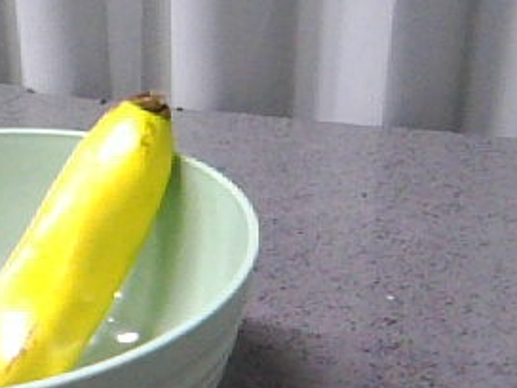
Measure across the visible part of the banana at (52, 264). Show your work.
Physical span ≈ 4.1 cm
Opposite edges: (20, 241), (109, 306)
Apparent span = √((109 - 20)² + (306 - 241)²) = 110 px
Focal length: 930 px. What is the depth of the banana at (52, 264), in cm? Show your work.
Depth = focal length · physical span / apparent span = 930 · 4.1 / 110 = 34.7 cm
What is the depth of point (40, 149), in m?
0.394
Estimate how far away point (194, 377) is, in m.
0.267
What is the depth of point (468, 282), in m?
0.466
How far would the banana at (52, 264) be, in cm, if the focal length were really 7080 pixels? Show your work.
Depth = focal length · physical span / apparent span = 7080 · 4.1 / 110 = 263.9 cm
